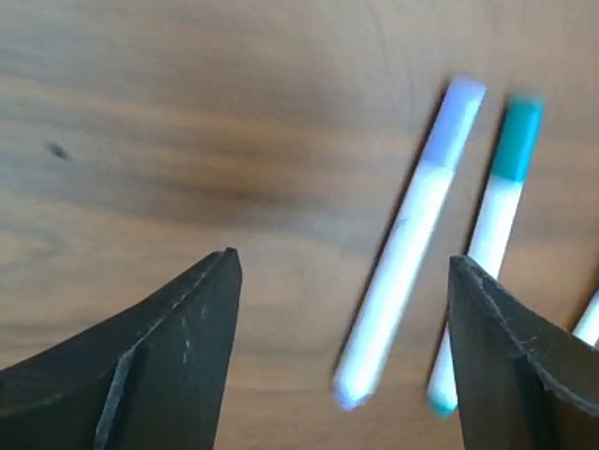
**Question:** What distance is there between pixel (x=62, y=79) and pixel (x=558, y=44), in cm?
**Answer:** 16.5 centimetres

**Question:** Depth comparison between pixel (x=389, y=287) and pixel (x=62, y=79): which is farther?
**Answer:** pixel (x=389, y=287)

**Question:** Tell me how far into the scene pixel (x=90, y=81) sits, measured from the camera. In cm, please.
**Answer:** 18.9 centimetres

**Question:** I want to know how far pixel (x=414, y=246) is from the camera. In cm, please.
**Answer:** 21.4 centimetres

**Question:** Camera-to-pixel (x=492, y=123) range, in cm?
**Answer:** 21.1 centimetres

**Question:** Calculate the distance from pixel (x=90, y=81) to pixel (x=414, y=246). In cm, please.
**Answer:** 11.7 centimetres

